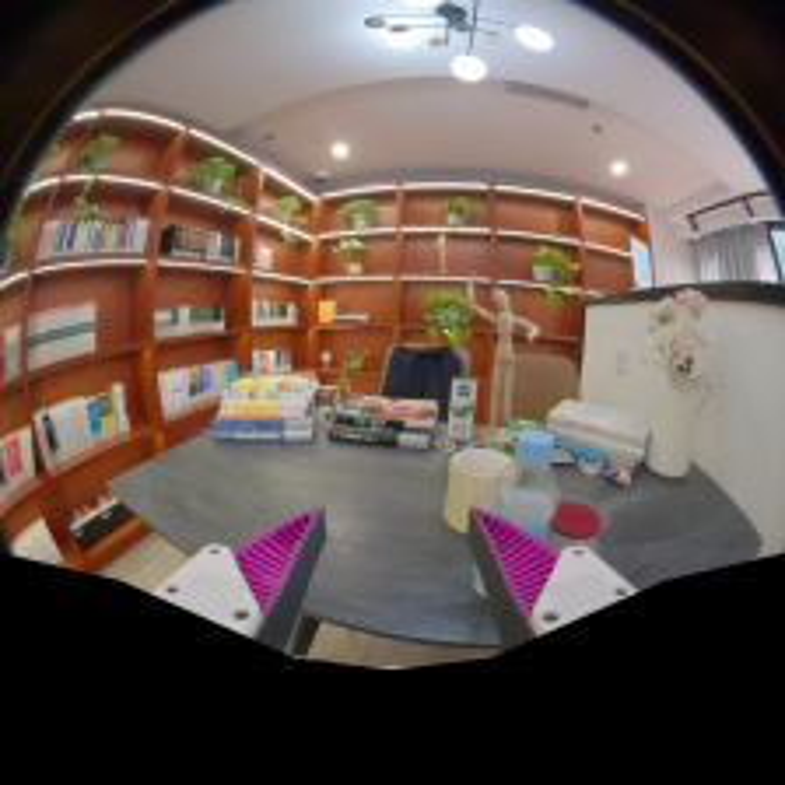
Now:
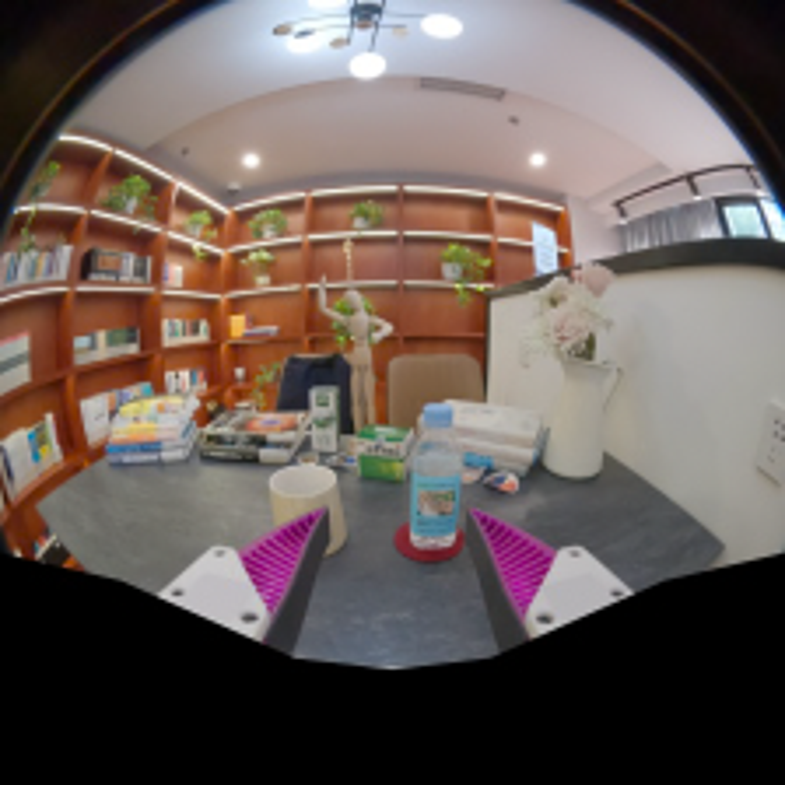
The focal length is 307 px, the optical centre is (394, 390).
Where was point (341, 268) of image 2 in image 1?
[434, 261]
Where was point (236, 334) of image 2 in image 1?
[325, 320]
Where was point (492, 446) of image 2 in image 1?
[610, 444]
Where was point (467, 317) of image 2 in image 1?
[556, 319]
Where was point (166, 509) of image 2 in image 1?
[306, 490]
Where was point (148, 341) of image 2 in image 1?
[235, 320]
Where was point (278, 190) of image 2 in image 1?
[368, 181]
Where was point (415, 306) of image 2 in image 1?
hidden
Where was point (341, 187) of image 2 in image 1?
[433, 182]
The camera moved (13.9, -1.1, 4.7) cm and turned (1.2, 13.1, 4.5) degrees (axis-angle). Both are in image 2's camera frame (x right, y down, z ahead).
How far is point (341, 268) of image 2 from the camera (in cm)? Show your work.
In image 1: (434, 261)
Lens distortion: too large to triangulate
Estimated depth ~ 244.9 cm
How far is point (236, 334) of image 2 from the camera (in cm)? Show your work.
In image 1: (325, 320)
Lens distortion: too large to triangulate
Estimated depth ~ 247.0 cm
